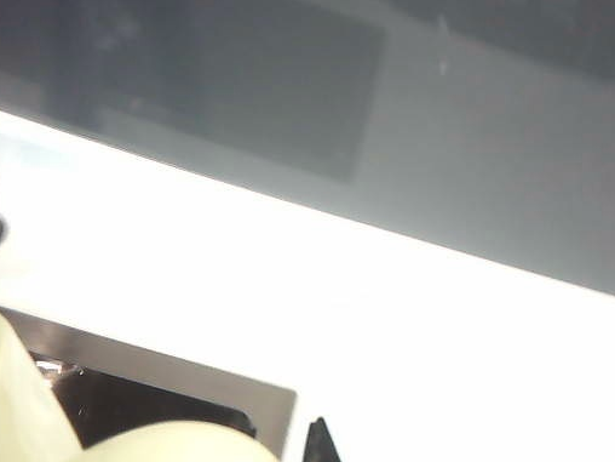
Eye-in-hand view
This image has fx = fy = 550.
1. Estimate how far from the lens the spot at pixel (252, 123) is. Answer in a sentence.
It's about 0.382 metres away.
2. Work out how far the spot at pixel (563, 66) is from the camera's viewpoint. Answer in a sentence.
Its depth is about 0.325 metres.
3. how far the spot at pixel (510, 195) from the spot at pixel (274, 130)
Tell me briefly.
Around 0.173 metres, point to point.
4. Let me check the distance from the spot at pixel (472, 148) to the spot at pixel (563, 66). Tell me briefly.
Straight line: 0.074 metres.
